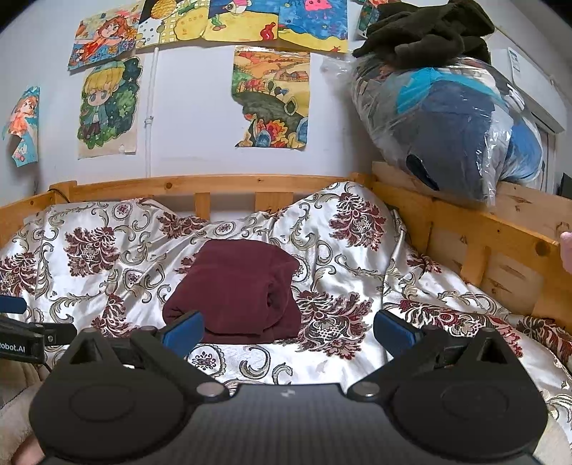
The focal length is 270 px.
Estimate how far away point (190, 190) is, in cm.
74.8
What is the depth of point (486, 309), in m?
0.360
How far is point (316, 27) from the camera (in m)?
0.674
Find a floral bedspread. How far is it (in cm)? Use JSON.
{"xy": [118, 259], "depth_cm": 51.5}
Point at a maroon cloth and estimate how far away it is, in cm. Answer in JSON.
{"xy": [237, 281], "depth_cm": 40.2}
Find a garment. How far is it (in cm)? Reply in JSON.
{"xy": [410, 36], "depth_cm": 45.0}
